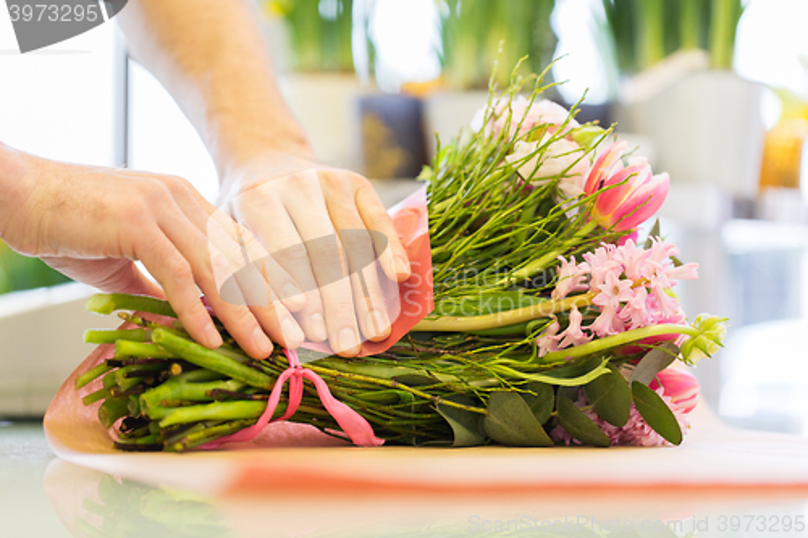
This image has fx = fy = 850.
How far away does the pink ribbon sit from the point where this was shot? The z-distance from the camera to the pink ribbon is 55.6 centimetres.
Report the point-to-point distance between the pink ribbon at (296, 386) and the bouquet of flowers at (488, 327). The estimated distance from the bouquet of flowers at (488, 327) to the pink ribbon at (296, 386) is 14.4 centimetres.
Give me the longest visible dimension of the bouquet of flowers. The overall length of the bouquet of flowers works out to 43.3 centimetres.
